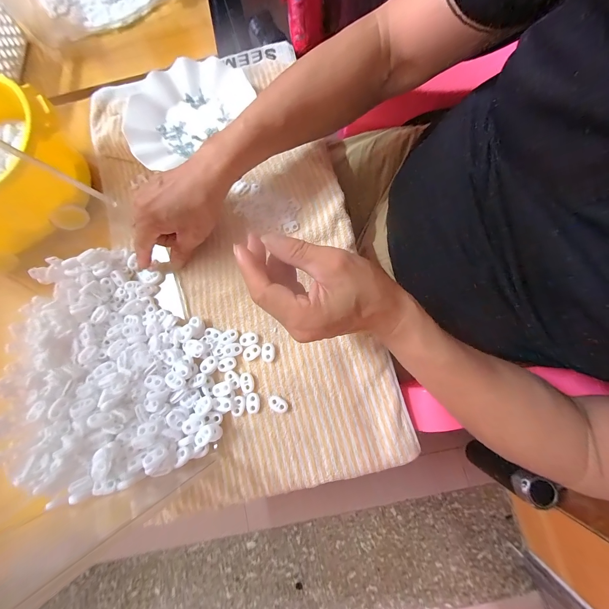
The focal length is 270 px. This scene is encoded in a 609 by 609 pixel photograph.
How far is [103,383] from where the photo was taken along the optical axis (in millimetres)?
283

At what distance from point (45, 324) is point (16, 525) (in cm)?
74.3

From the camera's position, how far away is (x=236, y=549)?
2.468 feet

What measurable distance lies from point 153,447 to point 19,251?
0.324 metres

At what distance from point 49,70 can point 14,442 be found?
58.9 centimetres

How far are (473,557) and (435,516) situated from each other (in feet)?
0.379

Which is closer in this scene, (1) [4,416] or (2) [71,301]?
(1) [4,416]

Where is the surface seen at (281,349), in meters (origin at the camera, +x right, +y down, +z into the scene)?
(-0.027, 0.054, 0.323)

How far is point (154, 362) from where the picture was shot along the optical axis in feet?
0.988

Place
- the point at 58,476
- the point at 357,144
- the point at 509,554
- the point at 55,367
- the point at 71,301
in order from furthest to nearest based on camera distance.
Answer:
1. the point at 509,554
2. the point at 357,144
3. the point at 71,301
4. the point at 55,367
5. the point at 58,476

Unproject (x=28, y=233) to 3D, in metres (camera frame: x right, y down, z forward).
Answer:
(-0.352, -0.090, 0.347)

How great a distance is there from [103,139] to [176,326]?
0.315 m

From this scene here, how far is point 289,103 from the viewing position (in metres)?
0.282

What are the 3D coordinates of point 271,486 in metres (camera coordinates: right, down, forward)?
(-0.036, 0.199, 0.298)

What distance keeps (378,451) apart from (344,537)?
2.028 ft

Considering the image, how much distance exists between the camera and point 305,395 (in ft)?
1.022

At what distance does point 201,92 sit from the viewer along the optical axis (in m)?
0.398

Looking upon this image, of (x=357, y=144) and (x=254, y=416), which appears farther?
(x=357, y=144)

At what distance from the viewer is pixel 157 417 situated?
0.288 m

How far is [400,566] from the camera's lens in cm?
69.8

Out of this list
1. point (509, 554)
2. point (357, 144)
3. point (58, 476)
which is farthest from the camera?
point (509, 554)

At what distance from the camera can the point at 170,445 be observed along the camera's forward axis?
288 millimetres

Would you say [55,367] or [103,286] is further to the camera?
[103,286]
